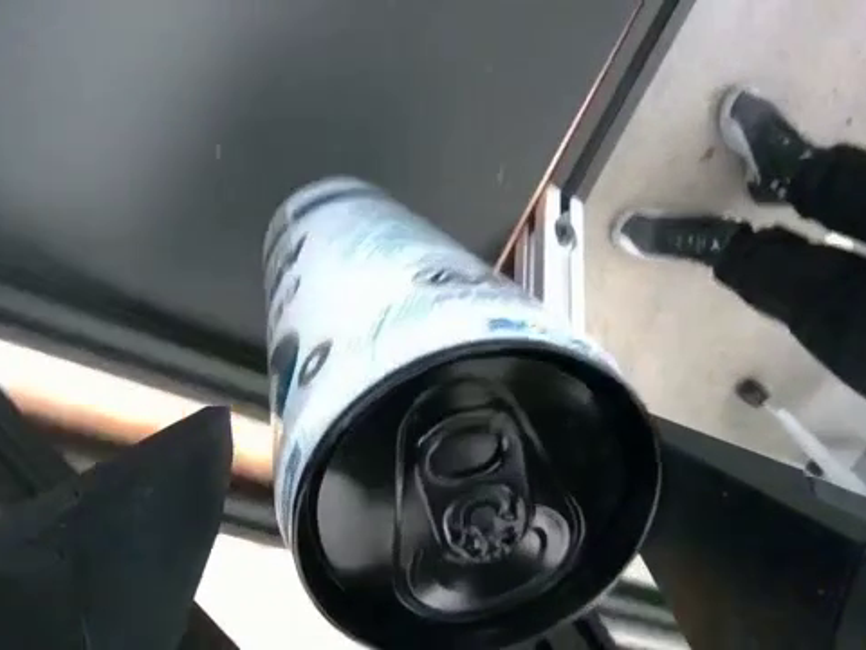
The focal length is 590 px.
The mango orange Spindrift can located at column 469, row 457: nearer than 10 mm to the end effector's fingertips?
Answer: no
